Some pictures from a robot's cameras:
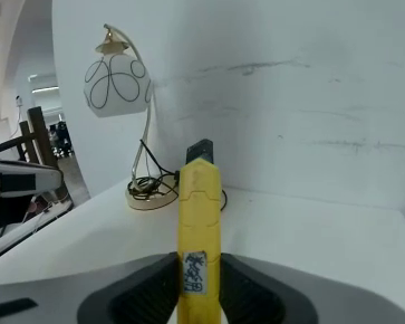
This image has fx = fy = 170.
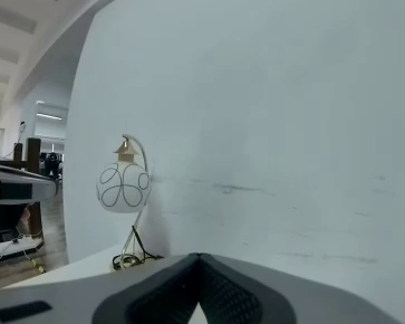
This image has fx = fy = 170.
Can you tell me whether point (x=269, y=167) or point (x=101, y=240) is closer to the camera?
point (x=269, y=167)

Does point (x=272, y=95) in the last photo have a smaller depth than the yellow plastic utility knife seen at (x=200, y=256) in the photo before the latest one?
no

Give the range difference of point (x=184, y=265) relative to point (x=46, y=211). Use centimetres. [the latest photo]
approx. -248.0 cm

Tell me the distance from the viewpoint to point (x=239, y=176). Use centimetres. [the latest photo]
approx. 43.3 cm

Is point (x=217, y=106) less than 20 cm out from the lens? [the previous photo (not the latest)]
no

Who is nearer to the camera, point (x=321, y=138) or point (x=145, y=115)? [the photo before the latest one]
point (x=321, y=138)

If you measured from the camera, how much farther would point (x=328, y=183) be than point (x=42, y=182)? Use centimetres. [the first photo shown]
approx. 16.6 cm

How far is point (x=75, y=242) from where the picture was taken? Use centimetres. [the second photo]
approx. 78.3 cm

